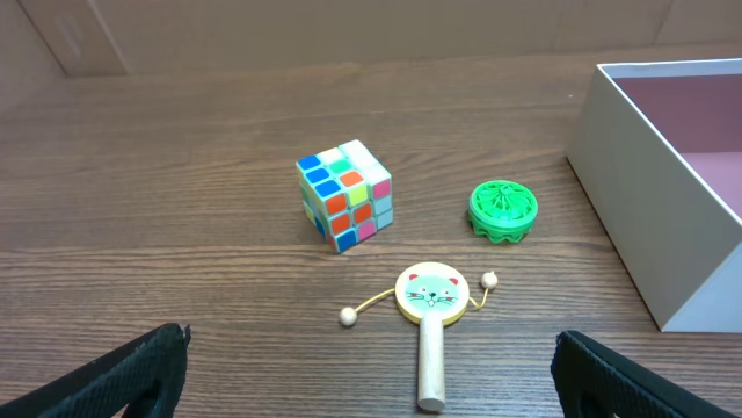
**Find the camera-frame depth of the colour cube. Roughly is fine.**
280 millimetres.

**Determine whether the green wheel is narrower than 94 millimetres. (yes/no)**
Yes.

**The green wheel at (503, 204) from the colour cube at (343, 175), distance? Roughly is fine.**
127 millimetres.

